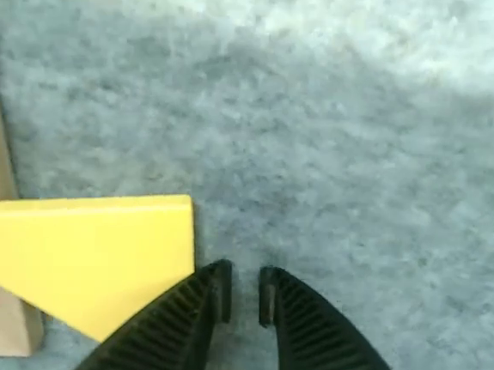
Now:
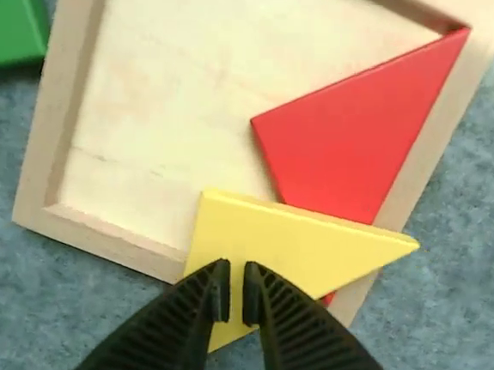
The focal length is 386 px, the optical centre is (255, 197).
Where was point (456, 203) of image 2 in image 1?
[73, 150]
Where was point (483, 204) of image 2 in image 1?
[104, 141]
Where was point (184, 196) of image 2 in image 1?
out of view
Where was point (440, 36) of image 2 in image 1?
out of view
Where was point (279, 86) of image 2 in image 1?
out of view
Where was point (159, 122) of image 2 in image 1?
out of view
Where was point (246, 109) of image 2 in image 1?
out of view
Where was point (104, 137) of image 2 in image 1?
out of view
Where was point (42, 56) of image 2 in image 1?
out of view
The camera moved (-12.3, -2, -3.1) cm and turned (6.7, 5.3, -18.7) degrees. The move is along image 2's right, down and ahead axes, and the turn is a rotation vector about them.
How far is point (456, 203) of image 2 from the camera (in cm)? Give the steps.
In image 1: (73, 150)
Lens distortion: small
Corrected for the turn = (73, 150) rotated by (-6.7, -5.3, 18.7) degrees = (50, 130)
Shift in x = 50 - 456 = -406 px
Pixels from centre = 50 - 255 = -205 px
Depth = (focal length * move right - pixels from centre * move ahead) / shift = (386 * (-12.3) - (-205) * (-3.1)) / (-406) = (-4747.8 - 635.5) / (-406) = -5383.3 / (-406) = 13.3 cm
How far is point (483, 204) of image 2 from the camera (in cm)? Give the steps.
In image 1: (104, 141)
Lens distortion: small
Corrected for the turn = (104, 141) rotated by (-6.7, -5.3, 18.7) degrees = (84, 132)
Shift in x = 84 - 483 = -399 px
Pixels from centre = 84 - 255 = -171 px
Depth = (focal length * move right - pixels from centre * move ahead) / shift = (386 * (-12.3) - (-171) * (-3.1)) / (-399) = (-4747.8 - 530.1) / (-399) = -5277.9 / (-399) = 13.2 cm
